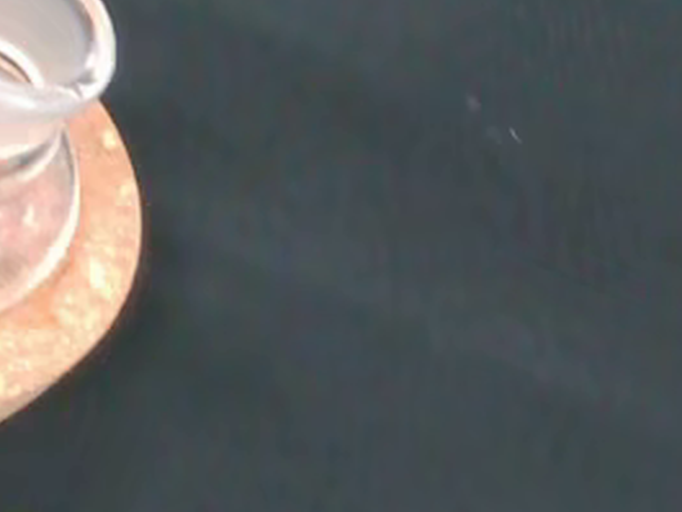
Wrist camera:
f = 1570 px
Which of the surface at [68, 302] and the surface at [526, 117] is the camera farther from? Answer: surface at [526, 117]
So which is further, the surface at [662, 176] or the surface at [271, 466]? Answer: surface at [662, 176]
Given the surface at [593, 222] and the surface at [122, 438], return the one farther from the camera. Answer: surface at [593, 222]
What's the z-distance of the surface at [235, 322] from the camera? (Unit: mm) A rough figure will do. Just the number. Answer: 335
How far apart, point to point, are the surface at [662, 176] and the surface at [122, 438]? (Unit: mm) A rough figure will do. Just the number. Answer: 164
